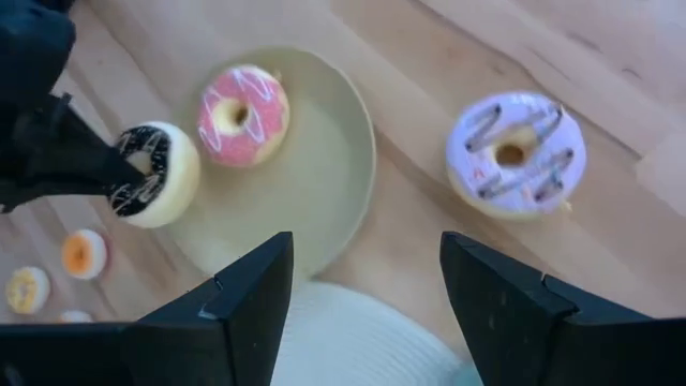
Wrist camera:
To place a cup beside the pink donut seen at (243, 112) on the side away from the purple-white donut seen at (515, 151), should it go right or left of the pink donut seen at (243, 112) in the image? left
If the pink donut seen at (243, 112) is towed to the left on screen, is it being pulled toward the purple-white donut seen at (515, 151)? no
